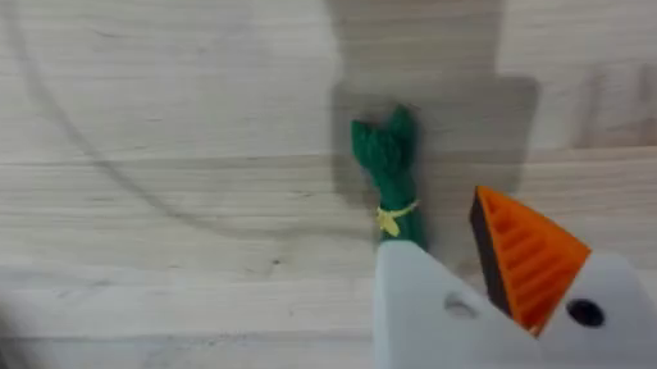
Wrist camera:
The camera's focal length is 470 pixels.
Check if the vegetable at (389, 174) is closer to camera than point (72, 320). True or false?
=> True
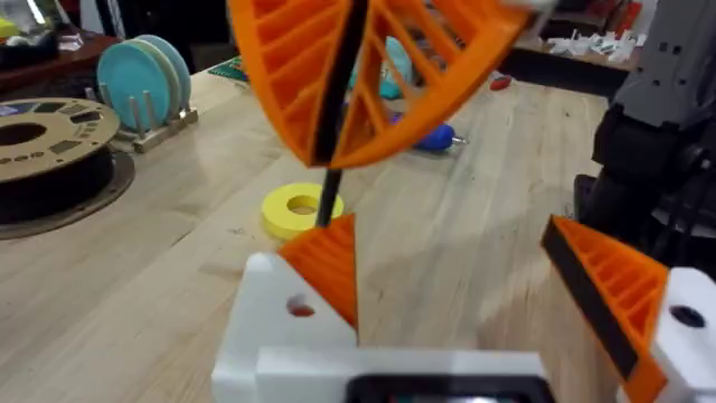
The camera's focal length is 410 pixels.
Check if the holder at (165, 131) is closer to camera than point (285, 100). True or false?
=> False
